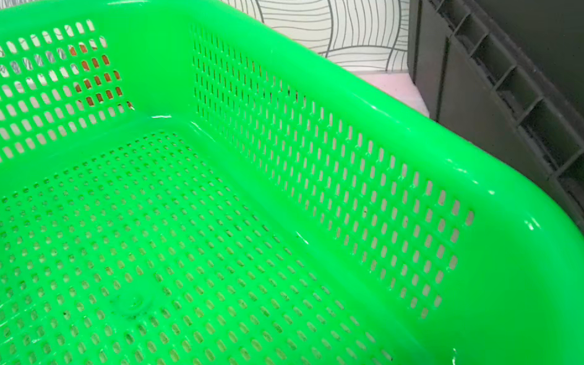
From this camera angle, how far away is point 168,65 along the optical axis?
34.6 centimetres

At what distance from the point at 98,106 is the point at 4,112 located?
58 millimetres

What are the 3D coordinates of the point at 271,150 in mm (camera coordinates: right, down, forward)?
(-11, -19, 269)

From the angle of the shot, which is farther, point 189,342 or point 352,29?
point 352,29

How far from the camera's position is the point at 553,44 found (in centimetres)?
16.5

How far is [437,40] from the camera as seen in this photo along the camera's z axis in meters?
0.280

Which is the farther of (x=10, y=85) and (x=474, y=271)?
(x=10, y=85)

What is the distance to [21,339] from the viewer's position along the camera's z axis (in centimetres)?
23.6

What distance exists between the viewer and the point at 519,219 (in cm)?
14.1

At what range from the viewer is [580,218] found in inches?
5.38

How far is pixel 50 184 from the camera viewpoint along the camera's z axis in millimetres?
322

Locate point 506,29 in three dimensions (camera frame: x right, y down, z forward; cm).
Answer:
(11.1, -7.4, 20.1)

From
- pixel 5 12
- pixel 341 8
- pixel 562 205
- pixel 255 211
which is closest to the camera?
pixel 562 205

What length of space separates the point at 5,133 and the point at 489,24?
1.080 ft

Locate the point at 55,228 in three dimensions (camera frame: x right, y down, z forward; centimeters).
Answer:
(-15.1, 2.8, 29.1)

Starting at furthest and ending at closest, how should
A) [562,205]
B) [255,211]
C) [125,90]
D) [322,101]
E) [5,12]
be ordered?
[125,90], [5,12], [255,211], [322,101], [562,205]

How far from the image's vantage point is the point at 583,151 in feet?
0.464

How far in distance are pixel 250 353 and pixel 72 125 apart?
0.747 ft

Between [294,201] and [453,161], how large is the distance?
4.83 inches

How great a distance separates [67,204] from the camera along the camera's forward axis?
30.7 centimetres

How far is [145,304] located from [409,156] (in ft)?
0.540

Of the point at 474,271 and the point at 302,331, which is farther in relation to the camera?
the point at 302,331

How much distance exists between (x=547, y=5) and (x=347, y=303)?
0.167m
